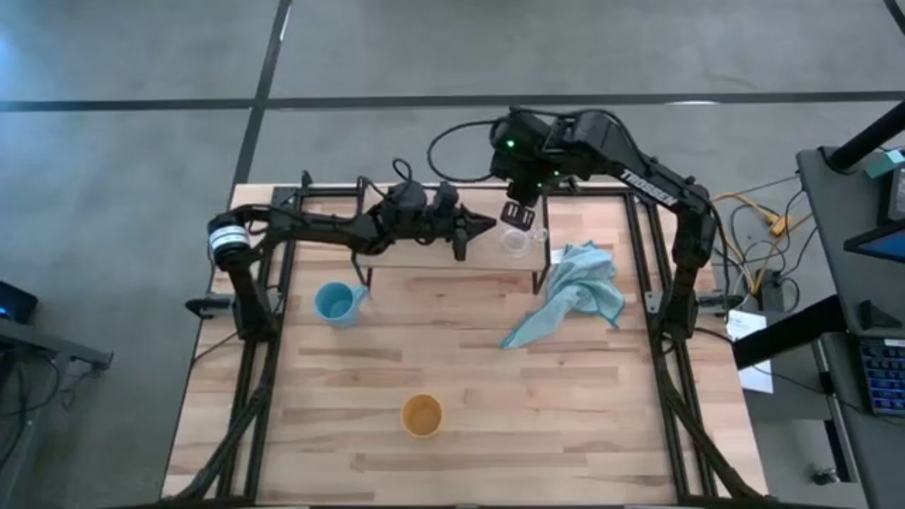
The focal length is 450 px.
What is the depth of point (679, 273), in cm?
79.0
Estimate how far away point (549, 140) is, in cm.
64.9
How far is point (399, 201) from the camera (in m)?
0.80
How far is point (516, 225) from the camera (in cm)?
76.8
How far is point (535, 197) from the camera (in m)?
0.79
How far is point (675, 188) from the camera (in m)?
0.64
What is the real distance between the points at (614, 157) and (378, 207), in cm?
44.2
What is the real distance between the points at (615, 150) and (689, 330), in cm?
51.4
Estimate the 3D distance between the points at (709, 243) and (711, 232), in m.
0.02
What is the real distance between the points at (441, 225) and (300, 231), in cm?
26.8
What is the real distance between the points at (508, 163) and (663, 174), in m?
0.23
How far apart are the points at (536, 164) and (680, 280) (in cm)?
34.7
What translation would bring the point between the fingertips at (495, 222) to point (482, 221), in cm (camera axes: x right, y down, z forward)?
-2.7, -0.1, -1.9
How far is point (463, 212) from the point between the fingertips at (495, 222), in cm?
7.1
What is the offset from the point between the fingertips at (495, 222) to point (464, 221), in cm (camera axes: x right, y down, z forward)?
-6.5, 0.0, -4.2
